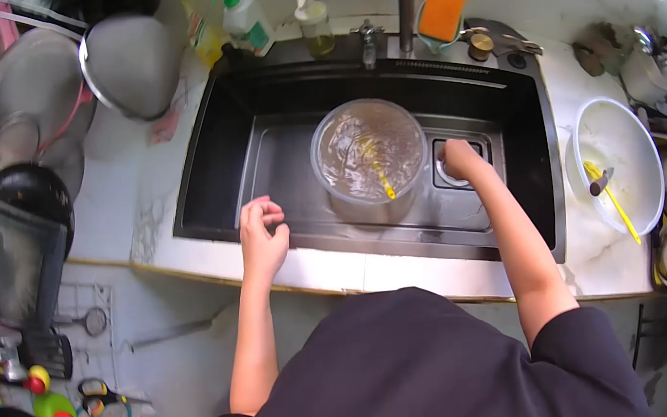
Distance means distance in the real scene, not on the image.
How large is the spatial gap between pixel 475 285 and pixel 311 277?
26.7 centimetres

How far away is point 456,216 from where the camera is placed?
2.292ft

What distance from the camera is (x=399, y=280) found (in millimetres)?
444

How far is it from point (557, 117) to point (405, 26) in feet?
1.149

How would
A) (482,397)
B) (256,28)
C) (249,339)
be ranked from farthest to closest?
(256,28) > (249,339) > (482,397)

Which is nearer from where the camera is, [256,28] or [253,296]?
[253,296]

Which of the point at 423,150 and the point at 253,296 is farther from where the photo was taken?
the point at 423,150

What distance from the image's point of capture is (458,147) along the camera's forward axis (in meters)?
0.451

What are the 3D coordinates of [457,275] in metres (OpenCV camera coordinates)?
(0.196, 0.104, 0.430)

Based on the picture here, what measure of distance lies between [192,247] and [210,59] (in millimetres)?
461

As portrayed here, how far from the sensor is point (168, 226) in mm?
556

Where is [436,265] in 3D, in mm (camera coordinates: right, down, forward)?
(162, 88, 441)

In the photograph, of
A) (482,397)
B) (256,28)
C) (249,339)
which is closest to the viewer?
(482,397)

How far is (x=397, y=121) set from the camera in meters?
0.620

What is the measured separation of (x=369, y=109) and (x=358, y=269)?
0.366 metres

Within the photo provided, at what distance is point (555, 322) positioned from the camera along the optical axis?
22.9cm

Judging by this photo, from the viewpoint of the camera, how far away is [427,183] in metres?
0.713

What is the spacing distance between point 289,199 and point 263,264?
423mm

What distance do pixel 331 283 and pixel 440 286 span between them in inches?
6.79

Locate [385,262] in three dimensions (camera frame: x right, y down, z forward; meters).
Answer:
(0.081, 0.084, 0.452)

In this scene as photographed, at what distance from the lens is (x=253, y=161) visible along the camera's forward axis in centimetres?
81.2

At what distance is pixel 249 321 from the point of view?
1.175 feet
